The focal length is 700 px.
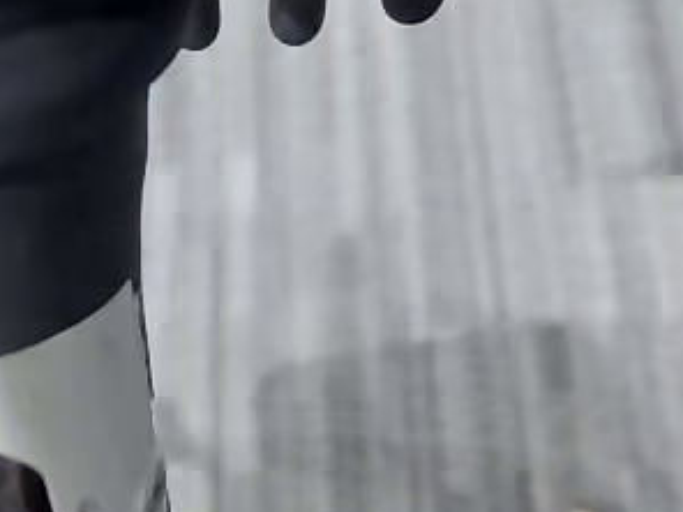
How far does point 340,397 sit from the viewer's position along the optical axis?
0.659m

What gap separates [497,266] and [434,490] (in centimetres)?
18.9

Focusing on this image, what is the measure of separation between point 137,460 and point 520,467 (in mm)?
572

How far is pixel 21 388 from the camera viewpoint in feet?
0.193

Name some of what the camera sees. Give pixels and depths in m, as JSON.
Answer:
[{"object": "carpet", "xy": [587, 185], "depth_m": 0.603}]

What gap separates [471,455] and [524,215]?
199mm

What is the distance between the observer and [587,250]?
23.81 inches

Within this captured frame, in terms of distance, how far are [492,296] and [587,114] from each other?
7.21 inches

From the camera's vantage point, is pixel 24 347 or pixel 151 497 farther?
pixel 151 497

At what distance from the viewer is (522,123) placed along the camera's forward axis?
24.39 inches

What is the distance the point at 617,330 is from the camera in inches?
23.57

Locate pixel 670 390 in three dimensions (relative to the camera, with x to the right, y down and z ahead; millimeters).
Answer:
(234, 94, 586)

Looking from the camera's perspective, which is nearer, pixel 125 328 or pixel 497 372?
pixel 125 328

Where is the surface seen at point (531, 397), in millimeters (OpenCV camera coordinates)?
(145, 109, 614)

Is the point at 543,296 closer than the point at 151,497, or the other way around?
the point at 151,497

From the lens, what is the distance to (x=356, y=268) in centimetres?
67.5

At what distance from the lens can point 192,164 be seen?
29.32 inches

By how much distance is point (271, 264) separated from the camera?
703 millimetres
